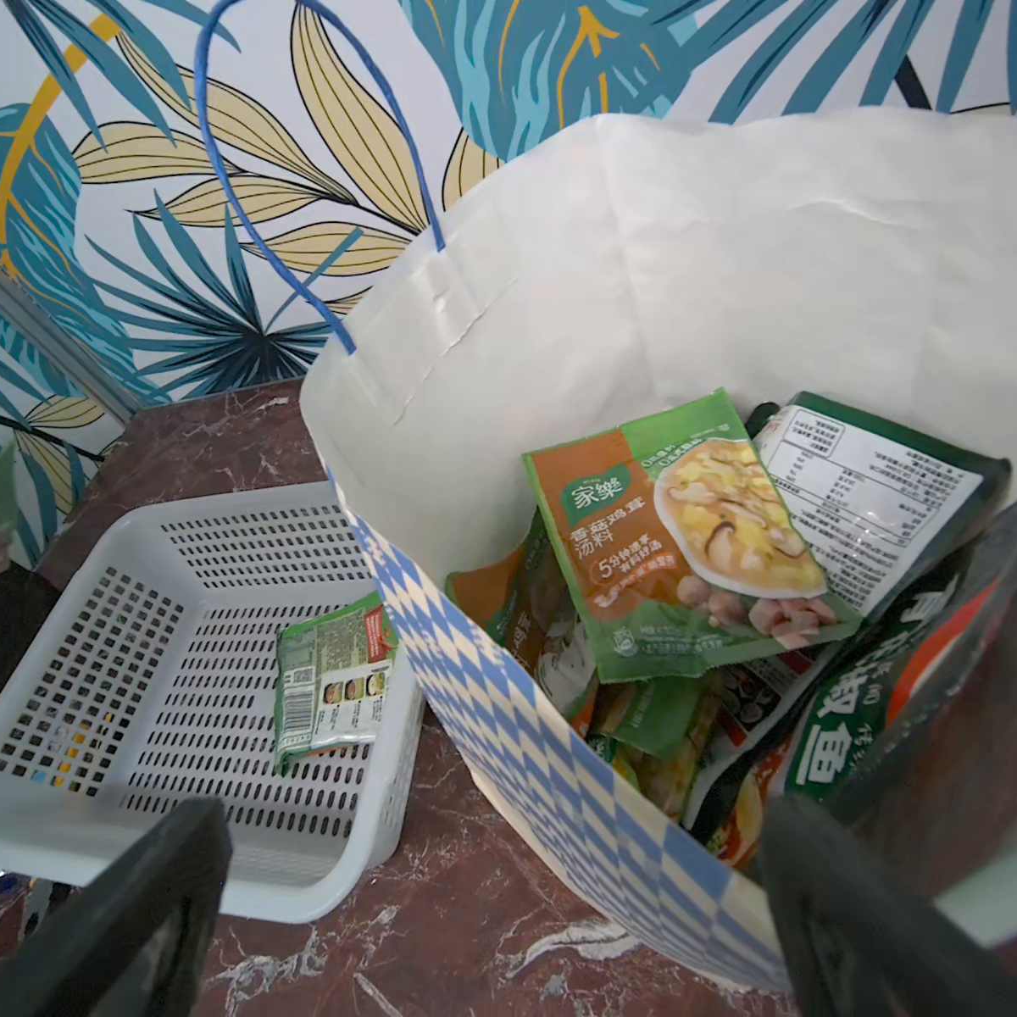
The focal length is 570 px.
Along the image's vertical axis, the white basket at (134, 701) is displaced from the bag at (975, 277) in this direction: down.
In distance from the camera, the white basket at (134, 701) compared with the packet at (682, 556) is farther.
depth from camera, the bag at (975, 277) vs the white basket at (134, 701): closer
